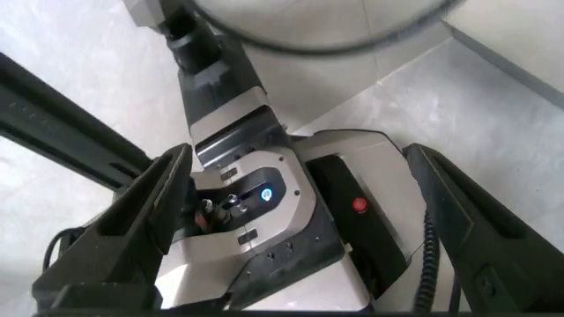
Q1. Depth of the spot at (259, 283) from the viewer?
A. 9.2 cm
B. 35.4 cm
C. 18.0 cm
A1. B

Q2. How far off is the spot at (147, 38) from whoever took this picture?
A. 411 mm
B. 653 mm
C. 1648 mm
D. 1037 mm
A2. B

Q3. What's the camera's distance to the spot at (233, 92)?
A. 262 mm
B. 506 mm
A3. B

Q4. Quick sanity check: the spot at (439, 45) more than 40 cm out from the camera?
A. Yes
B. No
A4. A

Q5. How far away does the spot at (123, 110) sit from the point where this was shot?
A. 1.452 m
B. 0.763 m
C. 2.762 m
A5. B

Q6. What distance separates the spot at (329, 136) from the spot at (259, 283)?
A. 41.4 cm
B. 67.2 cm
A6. A

